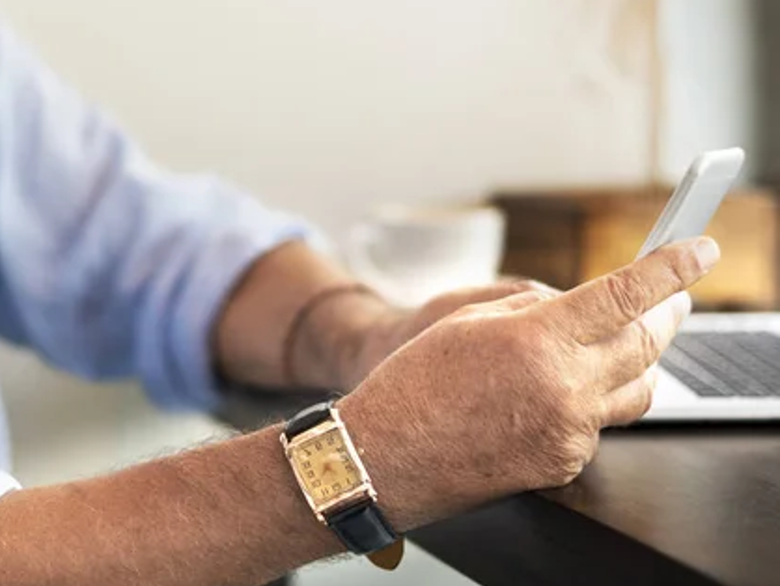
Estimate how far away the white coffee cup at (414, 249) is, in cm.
152.3
